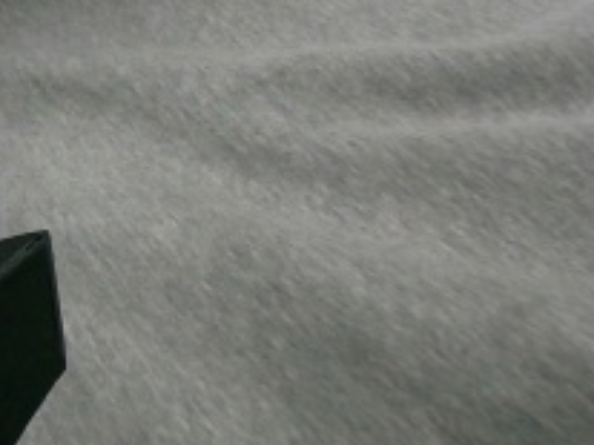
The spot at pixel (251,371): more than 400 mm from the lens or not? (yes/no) no
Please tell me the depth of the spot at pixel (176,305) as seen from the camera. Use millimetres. 152 mm
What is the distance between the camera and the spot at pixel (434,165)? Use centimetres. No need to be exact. 16 cm
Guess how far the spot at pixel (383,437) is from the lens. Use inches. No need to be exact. 5 in
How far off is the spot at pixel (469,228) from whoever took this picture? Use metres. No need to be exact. 0.15 m
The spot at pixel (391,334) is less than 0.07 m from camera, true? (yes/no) no
